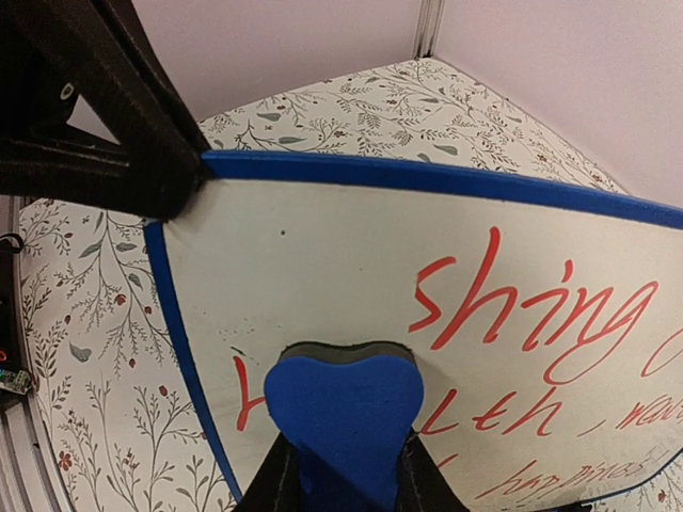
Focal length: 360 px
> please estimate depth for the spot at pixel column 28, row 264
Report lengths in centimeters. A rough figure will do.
28 centimeters.
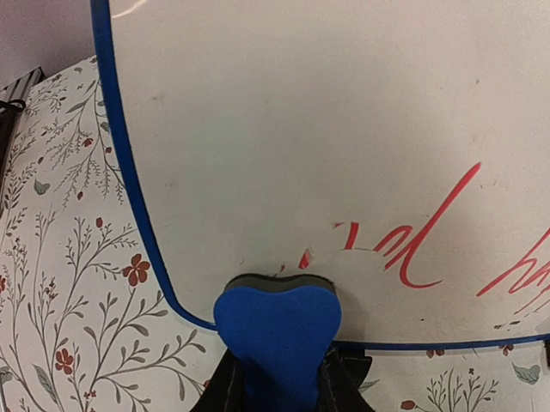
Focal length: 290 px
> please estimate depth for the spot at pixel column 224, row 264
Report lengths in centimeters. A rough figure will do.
10 centimeters.
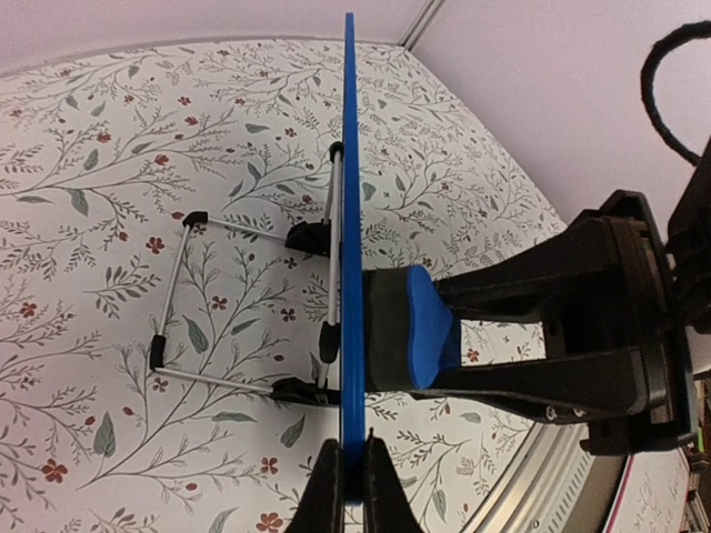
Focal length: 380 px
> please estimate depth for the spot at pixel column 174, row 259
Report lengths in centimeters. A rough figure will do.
31 centimeters.
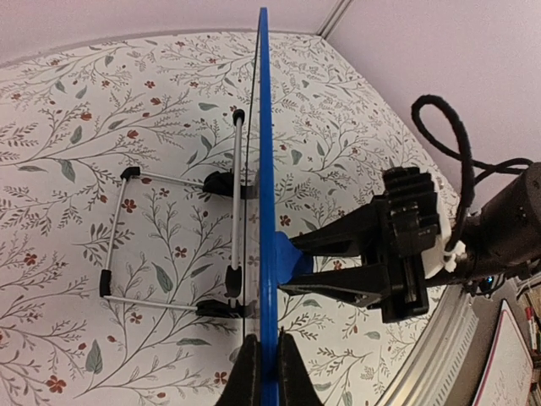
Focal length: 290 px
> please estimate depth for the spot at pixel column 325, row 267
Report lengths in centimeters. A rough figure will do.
37 centimeters.
